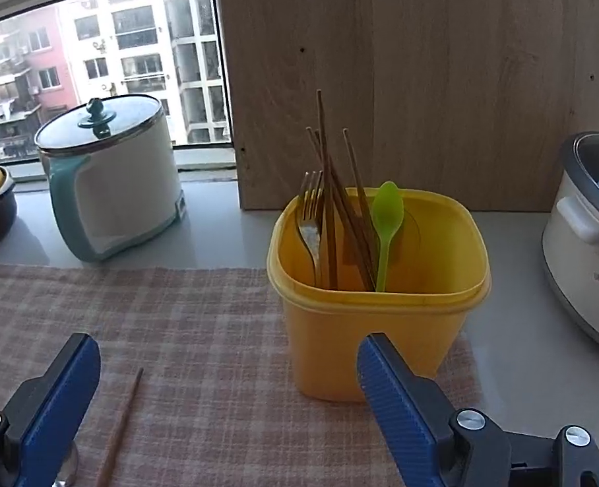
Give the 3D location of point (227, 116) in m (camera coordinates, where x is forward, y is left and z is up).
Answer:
(0.602, 0.108, 0.197)

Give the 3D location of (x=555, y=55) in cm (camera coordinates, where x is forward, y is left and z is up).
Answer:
(41.3, -34.7, 23.4)

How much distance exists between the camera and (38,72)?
0.529 meters

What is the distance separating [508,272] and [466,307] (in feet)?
0.865

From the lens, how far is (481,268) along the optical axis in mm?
243

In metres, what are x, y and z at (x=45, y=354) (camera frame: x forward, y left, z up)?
(0.341, 0.251, -0.117)

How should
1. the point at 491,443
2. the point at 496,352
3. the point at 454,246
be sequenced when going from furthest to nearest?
the point at 496,352
the point at 454,246
the point at 491,443

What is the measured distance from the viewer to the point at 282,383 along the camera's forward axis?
335 millimetres

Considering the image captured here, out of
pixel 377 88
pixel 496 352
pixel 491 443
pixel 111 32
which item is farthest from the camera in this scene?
pixel 111 32

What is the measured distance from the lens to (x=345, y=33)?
418 mm

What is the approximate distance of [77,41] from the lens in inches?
19.92

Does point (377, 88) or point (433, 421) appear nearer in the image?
point (433, 421)

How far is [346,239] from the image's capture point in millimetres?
317

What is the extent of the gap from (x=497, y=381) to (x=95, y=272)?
449mm

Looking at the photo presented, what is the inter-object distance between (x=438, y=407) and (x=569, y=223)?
0.325 meters

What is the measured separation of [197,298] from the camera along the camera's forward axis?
1.340 ft

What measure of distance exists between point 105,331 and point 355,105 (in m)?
0.377

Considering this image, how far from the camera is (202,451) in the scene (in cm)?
28.2

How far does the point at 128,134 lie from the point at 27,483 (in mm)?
402

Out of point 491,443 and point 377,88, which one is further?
point 377,88

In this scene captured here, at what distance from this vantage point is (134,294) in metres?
0.411

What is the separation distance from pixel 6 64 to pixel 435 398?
2.476 ft
